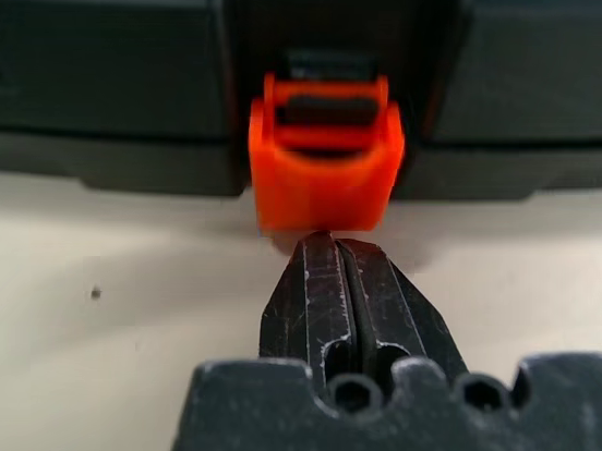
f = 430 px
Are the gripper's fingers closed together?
Yes, they're together.
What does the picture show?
A dark gripper points at a bright orange-red latch on a black case resting on a pale surface.
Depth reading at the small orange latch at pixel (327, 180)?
7.4 cm
